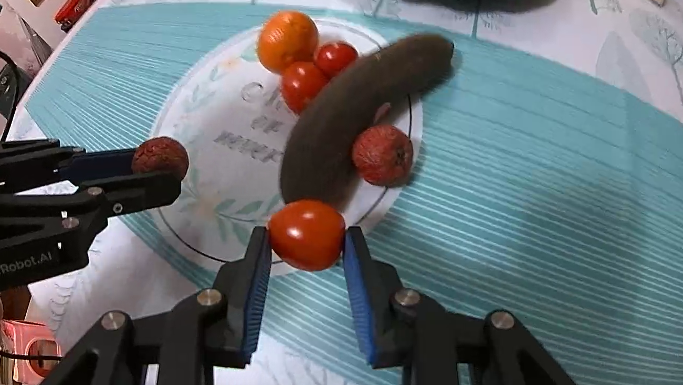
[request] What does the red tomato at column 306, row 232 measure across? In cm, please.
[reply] 2.8
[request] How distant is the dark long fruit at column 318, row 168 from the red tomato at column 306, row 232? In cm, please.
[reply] 5.1
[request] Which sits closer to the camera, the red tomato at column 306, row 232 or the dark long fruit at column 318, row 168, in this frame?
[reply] red tomato
